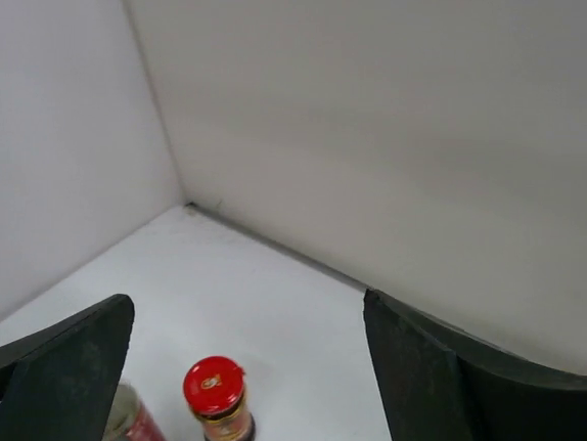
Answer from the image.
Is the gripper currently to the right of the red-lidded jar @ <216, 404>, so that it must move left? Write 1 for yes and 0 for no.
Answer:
1
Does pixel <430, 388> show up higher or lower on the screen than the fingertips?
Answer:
lower
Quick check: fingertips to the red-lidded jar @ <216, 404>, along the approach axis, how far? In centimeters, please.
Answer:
6.1
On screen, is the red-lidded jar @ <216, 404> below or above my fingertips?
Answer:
below
